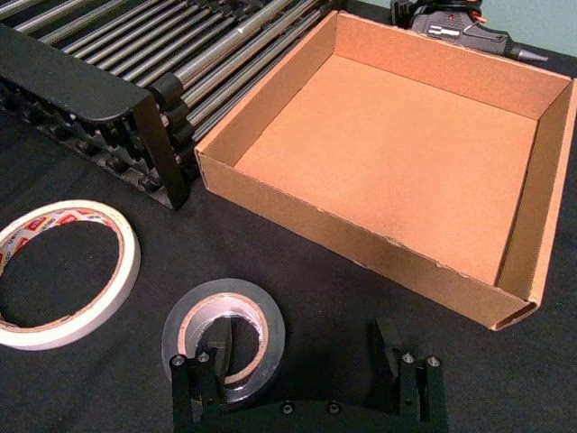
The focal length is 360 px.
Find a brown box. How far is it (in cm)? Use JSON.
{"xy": [409, 151], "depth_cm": 26.7}
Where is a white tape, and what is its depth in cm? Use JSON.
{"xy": [63, 331], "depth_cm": 17.9}
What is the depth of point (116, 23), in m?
0.352
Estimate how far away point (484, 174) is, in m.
0.255
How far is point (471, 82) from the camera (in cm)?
29.2
